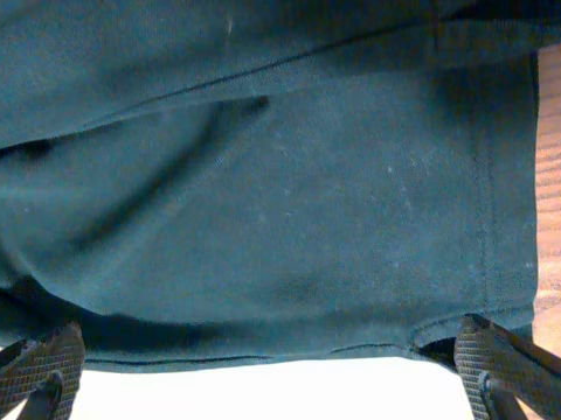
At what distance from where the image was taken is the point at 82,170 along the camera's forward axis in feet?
0.521

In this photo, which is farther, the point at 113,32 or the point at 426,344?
the point at 426,344

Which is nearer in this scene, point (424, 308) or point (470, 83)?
point (470, 83)

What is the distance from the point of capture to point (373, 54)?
0.128 metres

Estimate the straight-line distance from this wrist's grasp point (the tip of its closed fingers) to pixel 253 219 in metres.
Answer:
0.072

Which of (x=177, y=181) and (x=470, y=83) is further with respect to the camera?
(x=177, y=181)

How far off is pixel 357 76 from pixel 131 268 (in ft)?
0.422

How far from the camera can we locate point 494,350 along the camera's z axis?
82 millimetres

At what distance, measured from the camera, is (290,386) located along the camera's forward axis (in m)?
0.201

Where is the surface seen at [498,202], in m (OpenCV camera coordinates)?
(0.083, -0.003, 0.147)

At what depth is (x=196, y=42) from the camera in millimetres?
131

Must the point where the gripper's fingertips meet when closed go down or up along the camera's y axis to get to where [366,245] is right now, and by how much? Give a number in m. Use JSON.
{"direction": "up", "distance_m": 0.019}

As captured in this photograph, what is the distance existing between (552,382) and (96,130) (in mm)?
162

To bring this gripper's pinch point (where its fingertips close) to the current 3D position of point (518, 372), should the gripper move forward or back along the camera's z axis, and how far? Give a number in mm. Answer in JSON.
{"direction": "back", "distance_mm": 20}

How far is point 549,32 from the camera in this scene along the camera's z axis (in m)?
0.118

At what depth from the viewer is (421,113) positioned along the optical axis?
13.7 centimetres

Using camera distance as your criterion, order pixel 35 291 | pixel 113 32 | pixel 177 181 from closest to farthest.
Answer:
pixel 113 32 → pixel 177 181 → pixel 35 291

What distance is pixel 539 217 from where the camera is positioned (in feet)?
0.486

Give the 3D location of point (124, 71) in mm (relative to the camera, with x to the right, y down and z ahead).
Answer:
(-57, -51, 136)

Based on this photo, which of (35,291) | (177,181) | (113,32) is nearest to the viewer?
(113,32)

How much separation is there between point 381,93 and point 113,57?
9.7 centimetres

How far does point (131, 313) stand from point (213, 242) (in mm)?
64

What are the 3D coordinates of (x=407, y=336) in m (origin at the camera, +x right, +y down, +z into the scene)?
(0.058, 0.058, 0.175)

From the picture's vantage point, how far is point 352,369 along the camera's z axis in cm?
19.1

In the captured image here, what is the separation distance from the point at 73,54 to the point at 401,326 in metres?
0.175

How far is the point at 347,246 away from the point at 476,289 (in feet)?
0.188

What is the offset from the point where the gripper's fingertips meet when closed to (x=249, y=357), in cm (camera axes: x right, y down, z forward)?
(-1.2, 4.0, 9.5)
